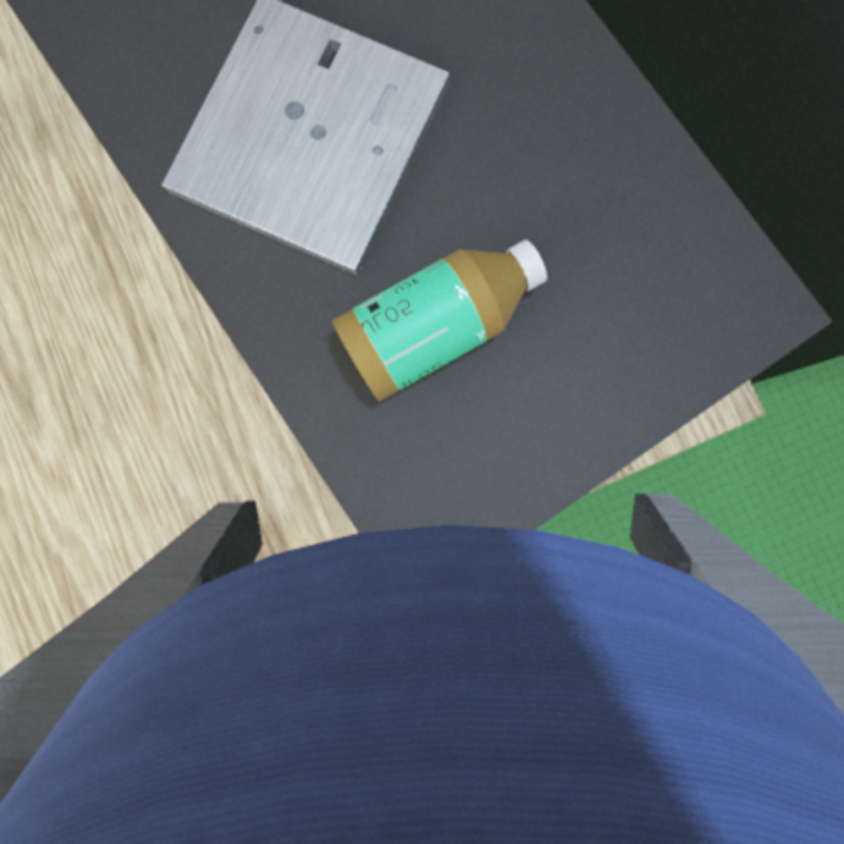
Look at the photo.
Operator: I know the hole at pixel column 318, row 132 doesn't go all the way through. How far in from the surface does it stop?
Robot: ~0.9 centimetres
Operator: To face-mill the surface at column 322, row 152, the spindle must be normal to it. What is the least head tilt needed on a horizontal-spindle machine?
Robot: ~90 deg
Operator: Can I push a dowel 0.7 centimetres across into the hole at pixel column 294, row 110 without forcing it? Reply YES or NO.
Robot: YES
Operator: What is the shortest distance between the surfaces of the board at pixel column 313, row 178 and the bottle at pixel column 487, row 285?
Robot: ~3.4 centimetres
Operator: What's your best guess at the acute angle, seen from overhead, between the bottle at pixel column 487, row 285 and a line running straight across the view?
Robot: ~30 deg
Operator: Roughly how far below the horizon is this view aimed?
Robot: ~84 deg
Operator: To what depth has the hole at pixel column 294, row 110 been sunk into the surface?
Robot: ~1.1 centimetres
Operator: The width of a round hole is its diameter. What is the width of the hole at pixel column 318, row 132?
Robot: ~1.2 centimetres
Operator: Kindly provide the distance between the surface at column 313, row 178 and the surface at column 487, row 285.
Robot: ~15.8 centimetres
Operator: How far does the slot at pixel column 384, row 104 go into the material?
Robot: ~0.5 centimetres
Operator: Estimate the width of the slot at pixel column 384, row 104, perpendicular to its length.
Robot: ~0.9 centimetres
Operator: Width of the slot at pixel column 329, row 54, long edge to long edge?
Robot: ~1.0 centimetres
